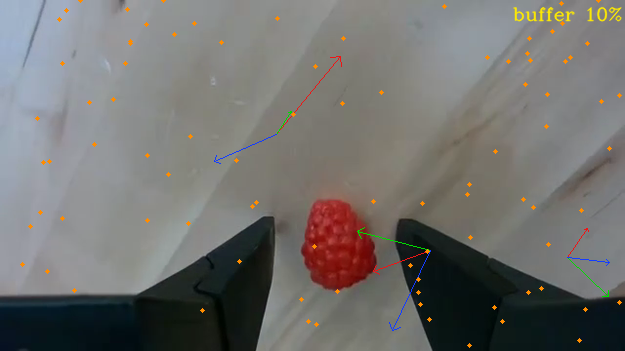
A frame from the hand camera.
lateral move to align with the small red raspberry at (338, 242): 3 mm to the left
